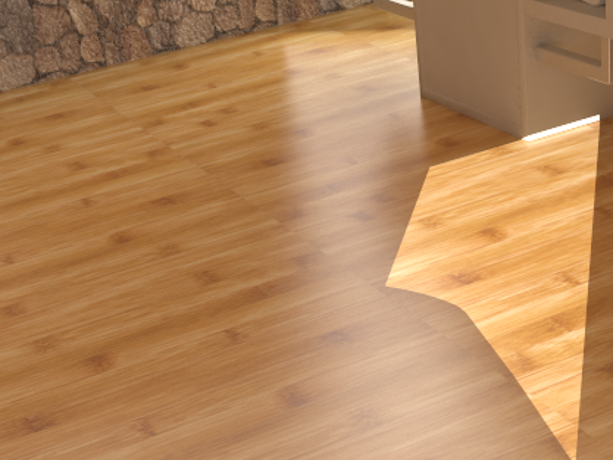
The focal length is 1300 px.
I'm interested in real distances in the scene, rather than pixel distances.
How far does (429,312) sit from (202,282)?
19.0 inches

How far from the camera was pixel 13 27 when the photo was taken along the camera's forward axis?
3.90 meters

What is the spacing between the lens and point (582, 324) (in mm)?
2226

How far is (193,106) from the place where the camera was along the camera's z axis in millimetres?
3619

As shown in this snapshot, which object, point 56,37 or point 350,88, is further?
point 56,37

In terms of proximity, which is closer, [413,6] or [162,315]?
[162,315]

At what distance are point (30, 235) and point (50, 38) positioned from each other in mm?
1246

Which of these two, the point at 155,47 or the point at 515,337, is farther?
the point at 155,47

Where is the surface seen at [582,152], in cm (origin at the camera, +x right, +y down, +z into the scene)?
(63, -18, 297)

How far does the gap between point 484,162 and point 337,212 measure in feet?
1.31

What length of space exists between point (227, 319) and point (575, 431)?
28.7 inches

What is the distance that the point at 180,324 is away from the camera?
2.40 meters

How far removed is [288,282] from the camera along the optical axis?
8.23ft

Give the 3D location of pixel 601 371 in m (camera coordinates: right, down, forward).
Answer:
(0.47, 0.23, 2.08)

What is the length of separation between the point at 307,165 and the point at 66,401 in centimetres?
109

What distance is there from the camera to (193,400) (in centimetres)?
213

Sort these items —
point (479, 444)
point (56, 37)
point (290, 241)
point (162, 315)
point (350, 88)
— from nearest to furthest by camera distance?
point (479, 444) < point (162, 315) < point (290, 241) < point (350, 88) < point (56, 37)

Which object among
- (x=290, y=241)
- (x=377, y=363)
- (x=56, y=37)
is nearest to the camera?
(x=377, y=363)

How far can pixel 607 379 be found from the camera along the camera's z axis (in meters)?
2.05

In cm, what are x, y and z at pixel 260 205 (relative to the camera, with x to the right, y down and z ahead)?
(-10, -5, 289)

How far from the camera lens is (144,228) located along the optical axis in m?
2.84

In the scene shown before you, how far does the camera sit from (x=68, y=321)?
8.07 feet

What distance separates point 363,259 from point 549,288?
39 centimetres
